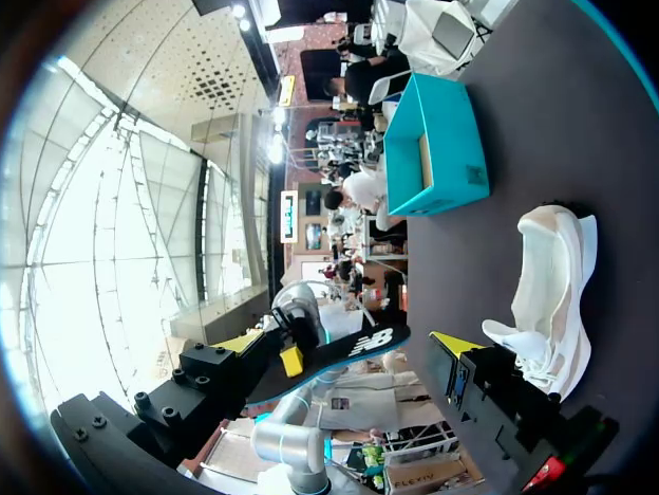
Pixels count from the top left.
**Question:** Judge whether the insole near [335, 358] lies more than 0.1 m away from the camera. Reply YES or NO.
**Answer:** YES

**Question:** Judge whether the surface at [287, 219] lies more than 5 m away from the camera. Reply YES or NO.
**Answer:** YES

**Question:** Judge whether the surface at [330, 156] lies more than 6 m away from the camera. Reply YES or NO.
**Answer:** NO

**Question:** Judge whether the surface at [287, 125] lies more than 2.4 m away from the camera. Reply YES or NO.
**Answer:** YES

**Question:** Judge whether the surface at [448, 111] lies more than 0.7 m away from the camera. Reply YES or NO.
**Answer:** NO

**Question:** Judge whether the surface at [218, 332] lies more than 2.4 m away from the camera. Reply YES or NO.
**Answer:** YES

**Question:** Tell me: the surface at [378, 308] or the surface at [205, 301], which is nearer the camera?
**Answer:** The nearer one is the surface at [378, 308].

**Question:** How far from the insole near [335, 358] is the surface at [330, 156]?
**Answer:** I'd say 5.19 m.

